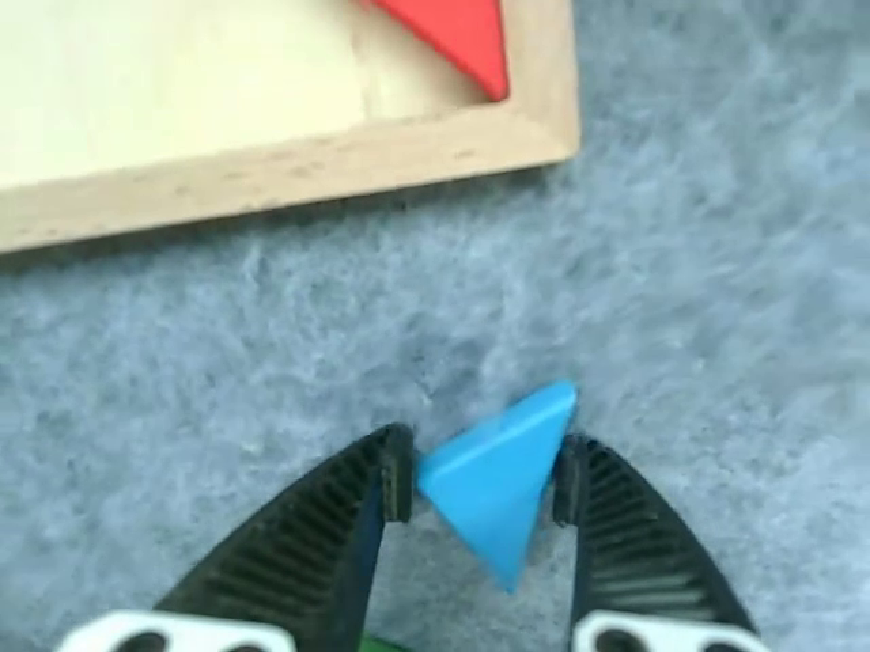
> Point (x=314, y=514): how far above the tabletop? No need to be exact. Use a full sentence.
Relative to the tabletop, the height of point (x=314, y=514) is 1 in.
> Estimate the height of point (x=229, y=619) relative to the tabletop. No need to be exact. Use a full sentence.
Point (x=229, y=619) is 2 in above the tabletop.
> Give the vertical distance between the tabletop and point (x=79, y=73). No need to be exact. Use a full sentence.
Point (x=79, y=73) is 0 in above the tabletop.
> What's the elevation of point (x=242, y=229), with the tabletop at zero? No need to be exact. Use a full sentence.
Point (x=242, y=229) is 0 in above the tabletop.
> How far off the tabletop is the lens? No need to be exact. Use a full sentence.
The lens's height over the tabletop is 4 in.
